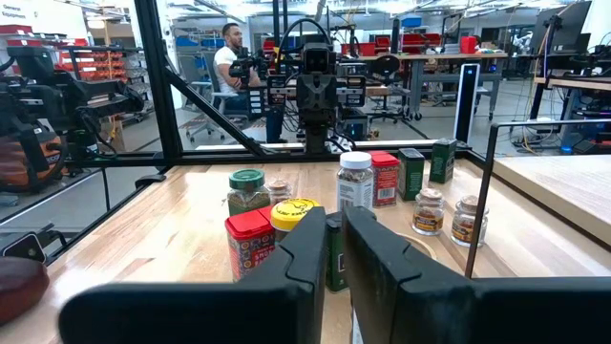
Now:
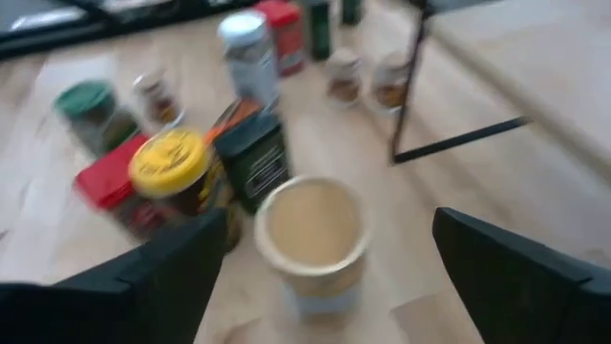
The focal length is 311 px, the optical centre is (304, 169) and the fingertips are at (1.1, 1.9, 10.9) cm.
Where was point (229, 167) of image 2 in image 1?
[329, 236]
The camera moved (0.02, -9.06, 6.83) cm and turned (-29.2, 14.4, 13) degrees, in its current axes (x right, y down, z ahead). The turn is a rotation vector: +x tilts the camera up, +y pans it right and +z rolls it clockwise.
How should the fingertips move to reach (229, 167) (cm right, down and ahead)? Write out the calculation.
Same point in image 1: (329, 236)
Lens distortion: small
With the camera's turn undone = (329, 236) rotated by (29.2, -14.4, -13) degrees = (245, 76)
Shift in y = 76 - 167 = -91 px
Pixels from centre = 76 - 169 = -93 px
Depth = (focal length · move down - pixels from centre · move ahead) / shift = (311 · (-9.06) - (-93) · 6.83) / (-91) = (-2817.66 - (-635.19)) / (-91) = -2182.47 / (-91) = 24.0 cm
Right of the camera = (x - centre x) · depth / focal length = (229 - 304) · 24.0 / 311 = -5.8 cm
Down from the camera = (y - centre y) · depth / focal length = (167 - 169) · 24.0 / 311 = -0.2 cm
From the fingertips = (right, down, depth) - fingertips = (-5.8, -0.2, 24.0) - (1.1, 1.9, 10.9) = (-6.9, -2.1, 13.1) cm
Is that point where the fingertips would close? no
